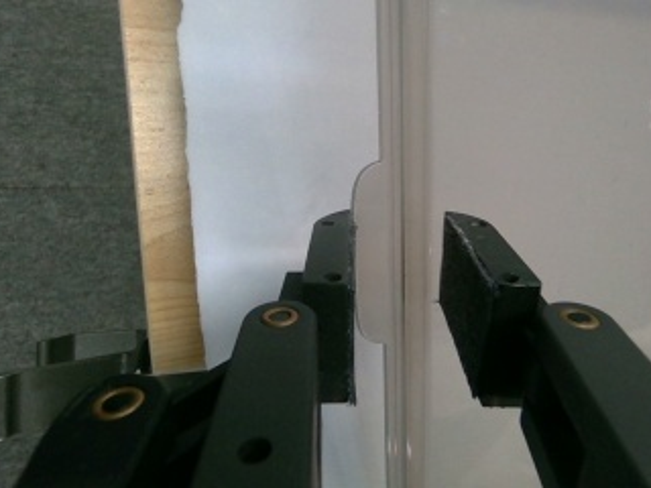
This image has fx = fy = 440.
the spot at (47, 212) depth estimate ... 0.704 metres
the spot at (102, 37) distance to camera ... 0.744 metres
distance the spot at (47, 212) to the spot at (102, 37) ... 0.298 metres
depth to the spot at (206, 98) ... 0.127 metres
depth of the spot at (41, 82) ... 0.712 metres
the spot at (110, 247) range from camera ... 0.727 metres
